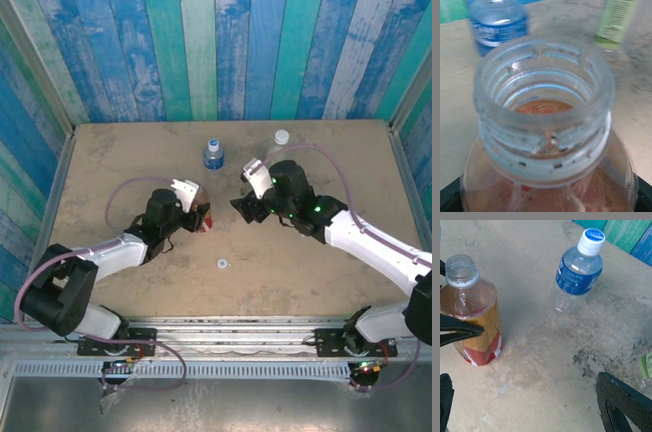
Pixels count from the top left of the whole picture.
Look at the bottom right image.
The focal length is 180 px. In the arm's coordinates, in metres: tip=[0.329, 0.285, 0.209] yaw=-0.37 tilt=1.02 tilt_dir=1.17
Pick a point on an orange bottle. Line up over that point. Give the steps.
Orange bottle: pixel (467, 300)
Spot straight below the gripper: (518, 411)
Offset right in the image ≈ -0.056 m
Offset up in the image ≈ 0.091 m
Image right, in the arm's axes = (cos(yaw), sin(yaw)) = (cos(-0.37), sin(-0.37)) = (0.932, -0.362)
Image up, in the arm's axes = (-sin(yaw), cos(yaw)) = (0.362, 0.932)
Move = offset right * image right + offset up * image up = -0.056 * (0.932, -0.362) + 0.091 * (0.362, 0.932) = (-0.019, 0.105) m
Target = tip + move = (0.329, 0.285) + (-0.019, 0.105) = (0.310, 0.390) m
Distance to move = sqrt((-0.019)^2 + 0.105^2) = 0.107 m
Lined up before the move (within 0.02 m)? 0.107 >= 0.02, so no
